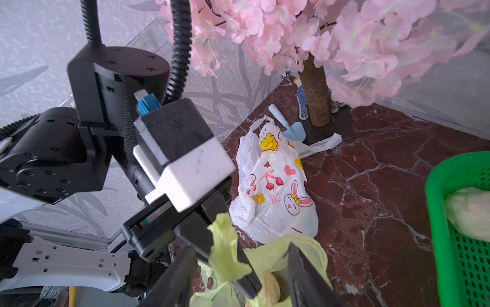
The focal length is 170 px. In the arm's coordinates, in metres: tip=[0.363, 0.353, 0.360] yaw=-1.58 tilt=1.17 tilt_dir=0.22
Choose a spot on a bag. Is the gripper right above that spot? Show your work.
Bag: pixel (273, 210)
Spot straight below the gripper: (323, 284)
Gap right in the picture ~ -0.075 m
Gap up in the picture ~ 0.140 m
Picture right, in the arm's axes = (cos(yaw), sin(yaw)) = (cos(-1.58), sin(-1.58)) = (-0.009, -1.000)
Picture up, in the arm's axes = (-sin(yaw), cos(yaw)) = (1.000, -0.009)
Move = gap right * picture right + gap up * picture up = -0.075 * (-0.009, -1.000) + 0.140 * (1.000, -0.009) = (0.141, 0.074) m
New position = tip + move = (0.363, 0.353) + (0.141, 0.074) = (0.504, 0.427) m
Length of the move = sqrt(0.141**2 + 0.074**2) = 0.159 m
Lined up (within 0.02 m)? 0.159 >= 0.02, so no
